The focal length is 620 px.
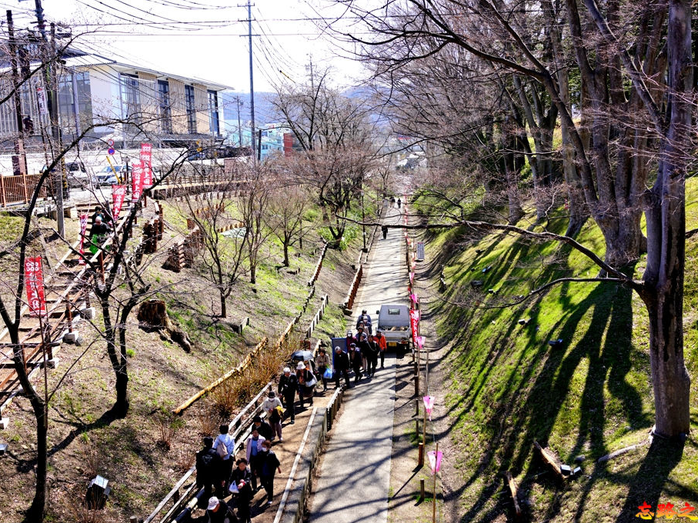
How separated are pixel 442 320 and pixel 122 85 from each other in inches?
1248

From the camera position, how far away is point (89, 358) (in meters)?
15.4

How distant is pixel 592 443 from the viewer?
11.8 meters

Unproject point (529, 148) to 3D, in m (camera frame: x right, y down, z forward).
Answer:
(10.21, -6.43, 34.88)

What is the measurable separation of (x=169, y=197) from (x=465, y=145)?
14.5 meters

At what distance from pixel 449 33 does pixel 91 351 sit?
11501 mm

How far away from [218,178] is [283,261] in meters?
6.54

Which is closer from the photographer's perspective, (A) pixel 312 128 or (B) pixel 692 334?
(B) pixel 692 334

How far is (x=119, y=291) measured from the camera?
1950 centimetres

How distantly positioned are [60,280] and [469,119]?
1793cm

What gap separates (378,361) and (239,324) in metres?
5.18

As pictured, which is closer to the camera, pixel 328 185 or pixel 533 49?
pixel 533 49

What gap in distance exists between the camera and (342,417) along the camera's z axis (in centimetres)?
1729

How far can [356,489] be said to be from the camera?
1329cm

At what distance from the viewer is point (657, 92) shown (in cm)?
1269

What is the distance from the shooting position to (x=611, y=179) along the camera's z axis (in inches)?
534

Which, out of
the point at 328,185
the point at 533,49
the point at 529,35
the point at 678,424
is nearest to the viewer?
the point at 678,424

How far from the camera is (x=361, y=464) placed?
1443 cm

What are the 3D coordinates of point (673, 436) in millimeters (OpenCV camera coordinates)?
(5324, 2870, 10029)

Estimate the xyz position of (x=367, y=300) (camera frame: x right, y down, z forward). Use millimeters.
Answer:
(1016, 2128, 33921)

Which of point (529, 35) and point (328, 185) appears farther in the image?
point (328, 185)

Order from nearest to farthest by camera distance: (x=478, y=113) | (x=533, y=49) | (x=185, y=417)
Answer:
1. (x=185, y=417)
2. (x=533, y=49)
3. (x=478, y=113)

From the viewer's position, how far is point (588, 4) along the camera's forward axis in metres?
10.5
